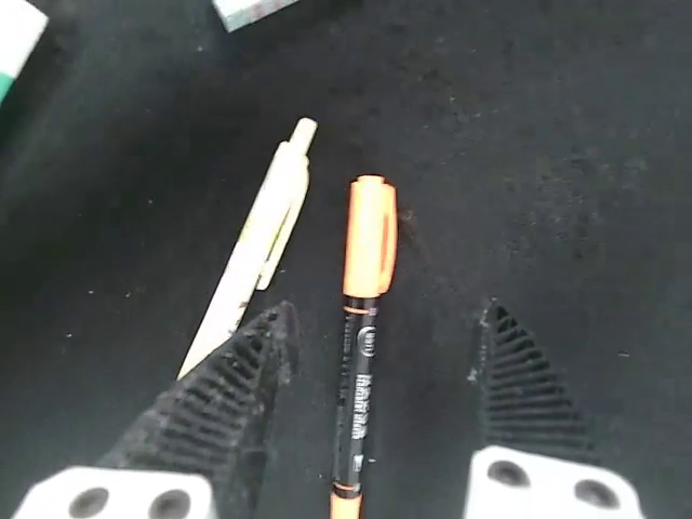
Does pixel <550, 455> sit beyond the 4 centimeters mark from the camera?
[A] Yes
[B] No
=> A
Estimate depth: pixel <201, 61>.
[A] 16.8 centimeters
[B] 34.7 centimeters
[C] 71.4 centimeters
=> A
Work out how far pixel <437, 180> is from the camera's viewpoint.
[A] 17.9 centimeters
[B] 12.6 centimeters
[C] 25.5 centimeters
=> A
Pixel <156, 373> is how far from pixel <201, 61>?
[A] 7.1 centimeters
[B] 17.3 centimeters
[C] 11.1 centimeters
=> C
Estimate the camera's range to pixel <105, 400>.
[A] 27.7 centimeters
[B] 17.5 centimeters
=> B
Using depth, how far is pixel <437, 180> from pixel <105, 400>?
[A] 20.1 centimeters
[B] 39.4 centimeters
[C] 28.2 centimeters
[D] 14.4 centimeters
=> D
